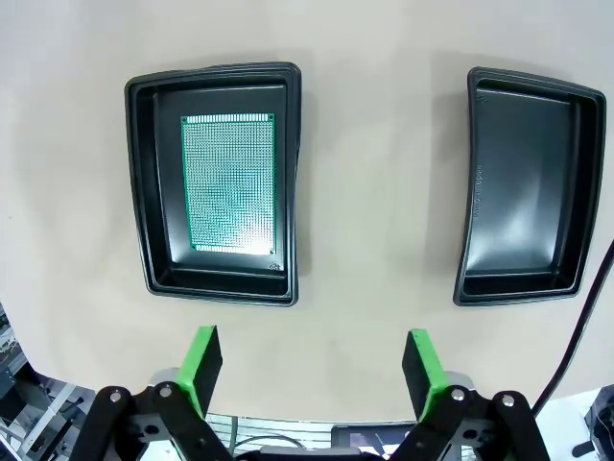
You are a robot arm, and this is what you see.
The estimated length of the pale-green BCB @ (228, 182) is 11.9 cm.
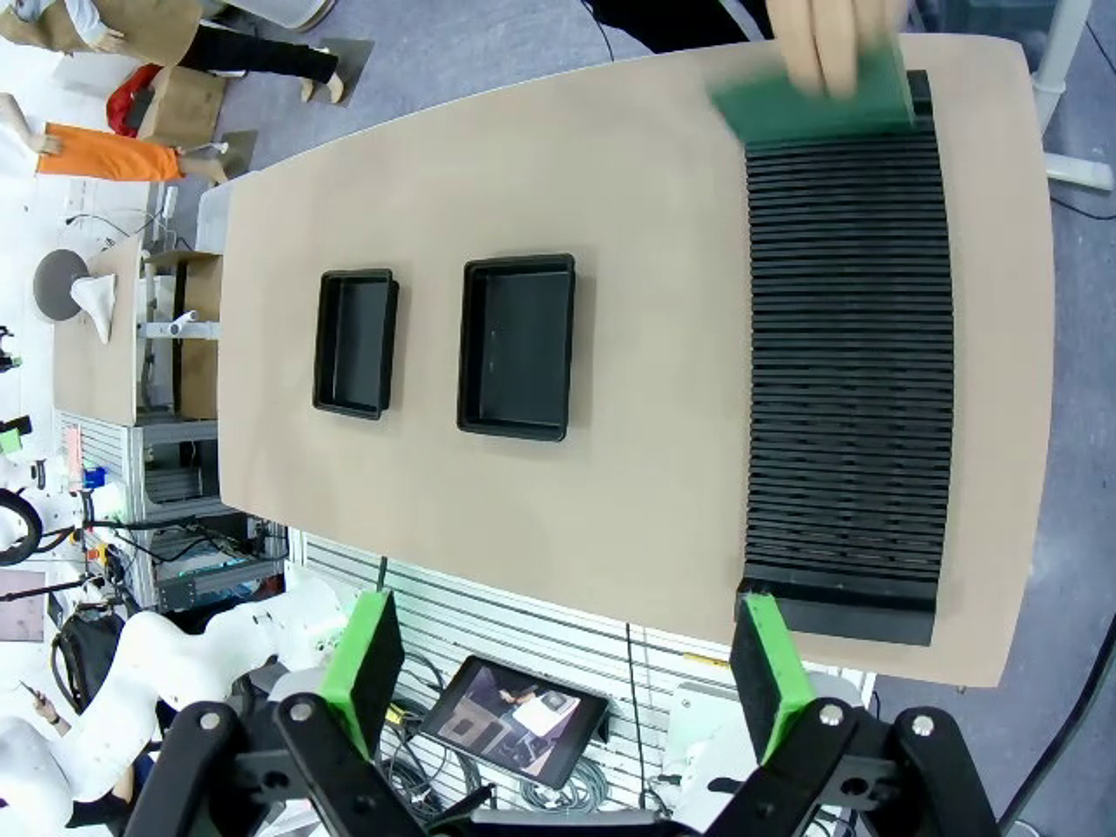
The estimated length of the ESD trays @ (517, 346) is 19.1 cm.
